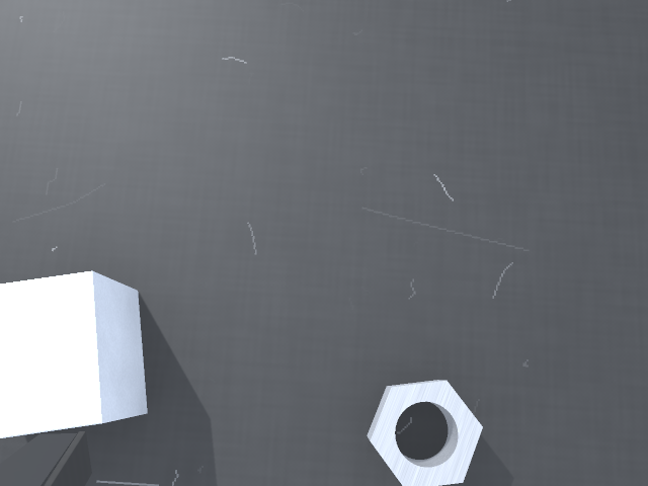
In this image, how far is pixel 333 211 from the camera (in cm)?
22.9

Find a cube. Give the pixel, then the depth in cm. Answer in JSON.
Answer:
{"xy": [69, 353], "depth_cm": 17.5}

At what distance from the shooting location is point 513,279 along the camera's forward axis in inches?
8.78

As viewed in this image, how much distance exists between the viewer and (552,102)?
0.780 ft

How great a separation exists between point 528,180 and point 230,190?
114mm

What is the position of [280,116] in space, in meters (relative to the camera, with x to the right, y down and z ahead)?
(-0.017, -0.050, 0.237)

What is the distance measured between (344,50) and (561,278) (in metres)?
0.123

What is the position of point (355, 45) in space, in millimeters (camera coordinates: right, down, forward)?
(13, -80, 244)

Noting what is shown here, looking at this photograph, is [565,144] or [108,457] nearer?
[108,457]

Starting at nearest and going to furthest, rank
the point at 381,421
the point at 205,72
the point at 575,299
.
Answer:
the point at 381,421, the point at 575,299, the point at 205,72

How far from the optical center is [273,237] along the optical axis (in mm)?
227

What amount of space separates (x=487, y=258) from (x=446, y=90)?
0.227 feet

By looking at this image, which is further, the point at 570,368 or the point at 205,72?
the point at 205,72

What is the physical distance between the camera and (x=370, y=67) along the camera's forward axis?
0.793ft

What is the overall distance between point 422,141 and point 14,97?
0.535 ft

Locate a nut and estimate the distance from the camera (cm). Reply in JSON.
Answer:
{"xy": [454, 447], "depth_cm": 19.7}

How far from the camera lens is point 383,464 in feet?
0.688

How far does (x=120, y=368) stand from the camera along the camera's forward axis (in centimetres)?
19.3

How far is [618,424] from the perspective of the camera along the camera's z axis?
0.695ft
